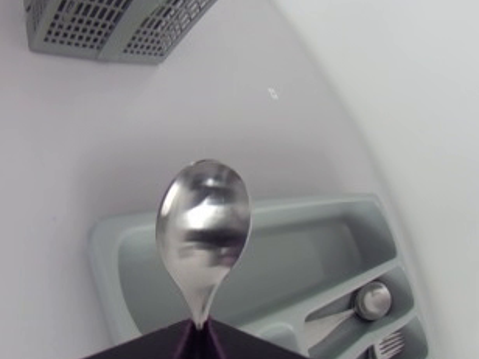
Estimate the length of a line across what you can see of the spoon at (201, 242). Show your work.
Actual size ~ 2.5 cm
Endpoints: (158, 220), (237, 260)
Size in pixels = sqrt((237 - 158)**2 + (260 - 220)**2) = 89 px
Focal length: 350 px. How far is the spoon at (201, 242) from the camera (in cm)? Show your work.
Depth = focal length * actual size / size in pixels = 350 * 2.5 / 89 = 9.8 cm
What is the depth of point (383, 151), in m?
0.626
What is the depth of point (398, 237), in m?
0.570
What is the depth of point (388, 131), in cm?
61.0
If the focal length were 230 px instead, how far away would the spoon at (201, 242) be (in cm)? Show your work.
Depth = focal length * actual size / size in pixels = 230 * 2.5 / 89 = 6.5 cm
